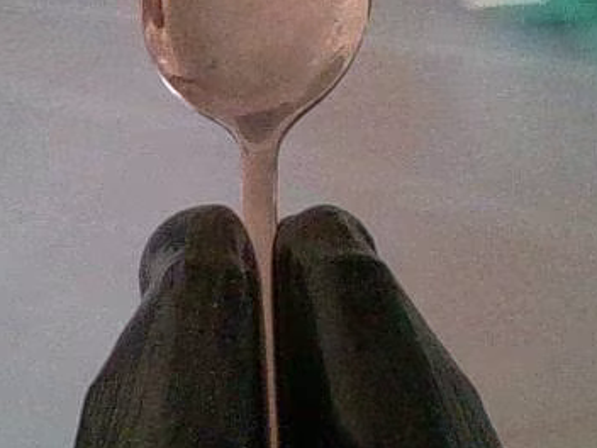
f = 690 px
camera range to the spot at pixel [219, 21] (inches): 4.6
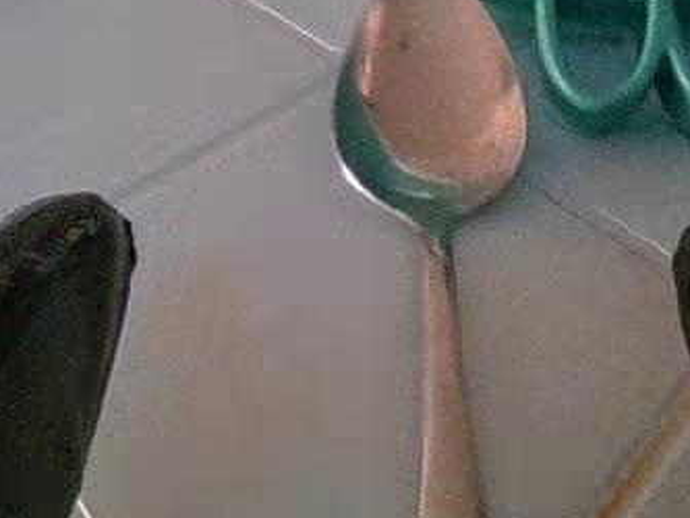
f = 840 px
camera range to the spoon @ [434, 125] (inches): 6.8
